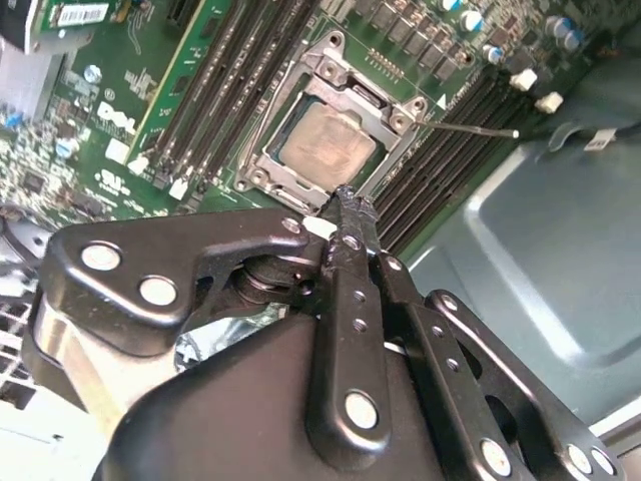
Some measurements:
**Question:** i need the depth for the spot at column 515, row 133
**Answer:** The spot at column 515, row 133 sits about 0.223 meters away.

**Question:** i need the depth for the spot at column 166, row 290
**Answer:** The spot at column 166, row 290 sits about 0.070 meters away.

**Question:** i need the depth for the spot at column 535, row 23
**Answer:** The spot at column 535, row 23 sits about 0.194 meters away.

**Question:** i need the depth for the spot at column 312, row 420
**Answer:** The spot at column 312, row 420 sits about 0.062 meters away.

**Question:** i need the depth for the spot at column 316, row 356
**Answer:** The spot at column 316, row 356 sits about 0.076 meters away.

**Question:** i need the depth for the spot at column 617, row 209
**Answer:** The spot at column 617, row 209 sits about 0.164 meters away.

